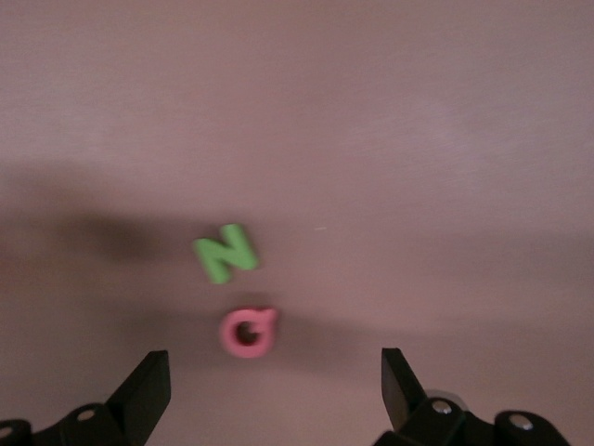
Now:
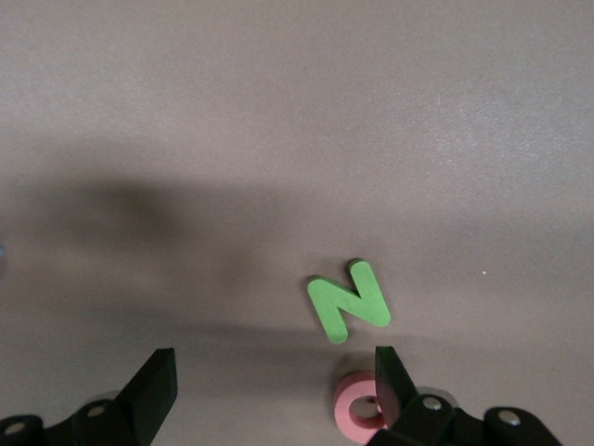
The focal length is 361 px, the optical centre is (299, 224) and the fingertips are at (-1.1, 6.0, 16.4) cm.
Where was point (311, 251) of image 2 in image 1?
[198, 219]
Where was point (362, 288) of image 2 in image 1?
[233, 242]
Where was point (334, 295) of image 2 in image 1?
[214, 248]
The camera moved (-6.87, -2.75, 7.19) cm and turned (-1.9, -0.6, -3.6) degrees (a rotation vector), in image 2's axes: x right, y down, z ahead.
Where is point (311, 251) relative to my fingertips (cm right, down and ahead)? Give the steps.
In image 1: (198, 219)
Lens distortion: small
With the camera's turn undone = (198, 219) rotated by (1.9, 0.6, 3.6) degrees = (203, 201)
Shift in x = 203 - 311 = -108 px
Pixels from centre = 203 - 299 = -96 px
Depth = (focal length * move right - pixels from centre * move ahead) / shift = (361 * (-6.87) - (-96) * 7.19) / (-108) = (-2480.07 - (-690.24)) / (-108) = -1789.83 / (-108) = 16.6 cm
Right of the camera = (x - centre x) * depth / focal length = (311 - 299) * 16.6 / 361 = 0.6 cm
Down from the camera = (y - centre y) * depth / focal length = (251 - 224) * 16.6 / 361 = 1.2 cm
From the fingertips = (right, down, depth) - fingertips = (0.6, 1.2, 16.6) - (-1.1, 6.0, 16.4) = (1.7, -4.8, 0.2) cm
Between the fingers? no
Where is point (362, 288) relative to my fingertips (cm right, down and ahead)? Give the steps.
In image 1: (233, 242)
Lens distortion: small
With the camera's turn undone = (233, 242) rotated by (1.9, 0.6, 3.6) degrees = (236, 226)
Shift in x = 236 - 362 = -126 px
Pixels from centre = 236 - 299 = -63 px
Depth = (focal length * move right - pixels from centre * move ahead) / shift = (361 * (-6.87) - (-63) * 7.19) / (-126) = (-2480.07 - (-452.97)) / (-126) = -2027.1 / (-126) = 16.1 cm
Right of the camera = (x - centre x) * depth / focal length = (362 - 299) * 16.1 / 361 = 2.8 cm
Down from the camera = (y - centre y) * depth / focal length = (288 - 224) * 16.1 / 361 = 2.9 cm
From the fingertips = (right, down, depth) - fingertips = (2.8, 2.9, 16.1) - (-1.1, 6.0, 16.4) = (3.9, -3.1, -0.3) cm
Between the fingers? no
